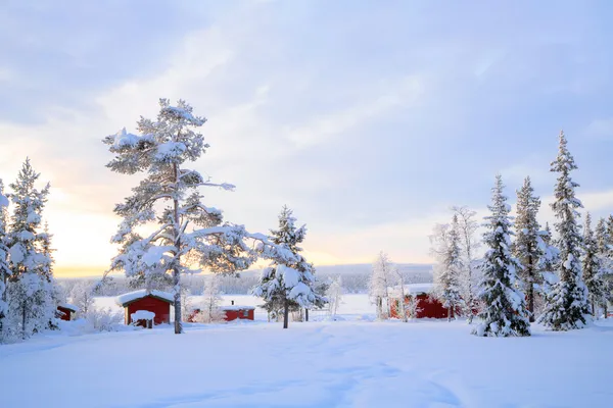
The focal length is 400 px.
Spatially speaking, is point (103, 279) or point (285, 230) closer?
point (103, 279)

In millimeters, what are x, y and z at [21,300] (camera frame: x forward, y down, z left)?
(31812, 7750, 22840)

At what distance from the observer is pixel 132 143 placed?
1989 cm

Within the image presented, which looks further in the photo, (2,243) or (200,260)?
(2,243)

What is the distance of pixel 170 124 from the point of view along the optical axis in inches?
846

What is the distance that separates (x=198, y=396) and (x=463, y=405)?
5.18m

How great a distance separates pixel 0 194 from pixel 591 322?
39227 millimetres

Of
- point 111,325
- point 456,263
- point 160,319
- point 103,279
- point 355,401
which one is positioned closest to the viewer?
point 355,401

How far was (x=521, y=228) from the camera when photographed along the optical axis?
34.2 metres

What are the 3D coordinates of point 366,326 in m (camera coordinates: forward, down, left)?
(25.56, 7.94, -3.86)

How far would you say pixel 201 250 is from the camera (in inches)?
839

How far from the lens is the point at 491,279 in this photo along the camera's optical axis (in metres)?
24.4

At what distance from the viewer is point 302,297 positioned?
29.1m

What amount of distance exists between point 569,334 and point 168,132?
2577 cm

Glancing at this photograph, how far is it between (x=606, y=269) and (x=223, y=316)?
181 feet

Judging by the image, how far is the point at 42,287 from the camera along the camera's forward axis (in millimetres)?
32656

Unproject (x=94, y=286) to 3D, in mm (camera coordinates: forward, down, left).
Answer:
(20359, 4225, 10891)

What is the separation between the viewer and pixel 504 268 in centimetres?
2431

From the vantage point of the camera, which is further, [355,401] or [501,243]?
[501,243]

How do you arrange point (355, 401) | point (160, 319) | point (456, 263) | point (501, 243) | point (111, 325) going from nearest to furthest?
point (355, 401), point (501, 243), point (111, 325), point (456, 263), point (160, 319)

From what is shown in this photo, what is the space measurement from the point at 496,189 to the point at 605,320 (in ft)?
83.0

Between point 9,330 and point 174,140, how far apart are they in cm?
1818

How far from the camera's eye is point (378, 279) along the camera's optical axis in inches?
2114
